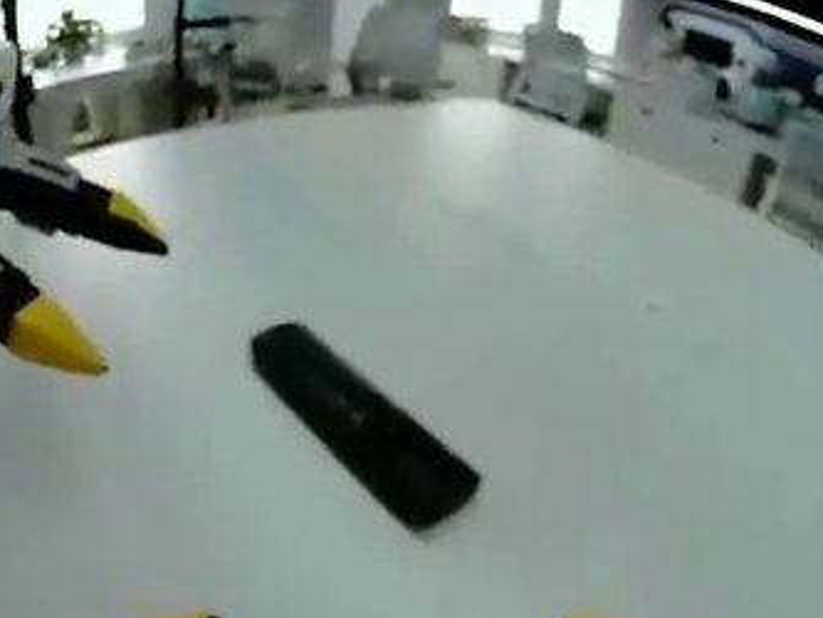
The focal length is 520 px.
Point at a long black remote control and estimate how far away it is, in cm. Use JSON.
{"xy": [404, 465], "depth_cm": 22.7}
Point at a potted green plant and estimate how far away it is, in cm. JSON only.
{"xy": [72, 38], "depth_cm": 206.9}
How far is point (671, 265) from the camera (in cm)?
45.3
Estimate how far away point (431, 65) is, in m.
2.221
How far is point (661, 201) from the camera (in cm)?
62.3
